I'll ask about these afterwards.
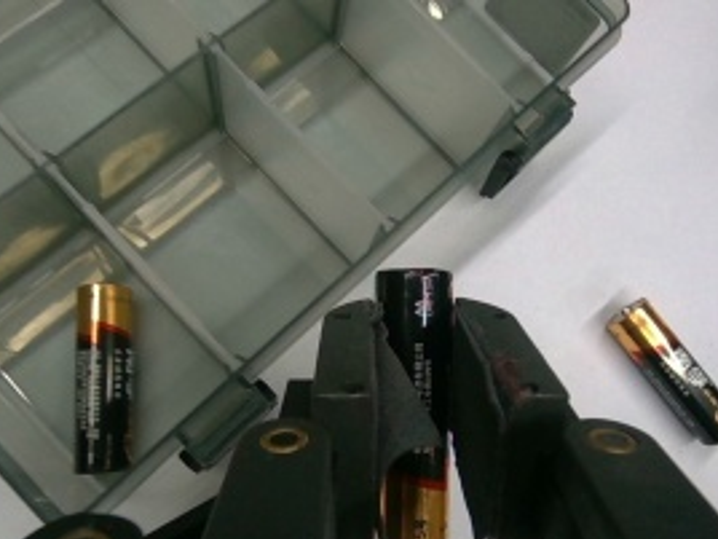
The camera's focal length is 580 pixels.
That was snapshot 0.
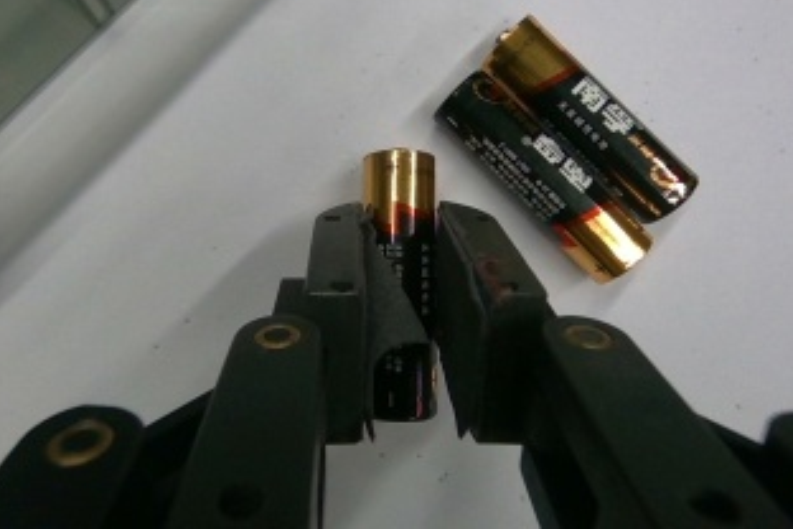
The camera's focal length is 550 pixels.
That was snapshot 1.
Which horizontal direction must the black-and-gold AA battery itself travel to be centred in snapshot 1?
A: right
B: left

B

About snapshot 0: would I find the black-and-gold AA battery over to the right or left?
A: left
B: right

A

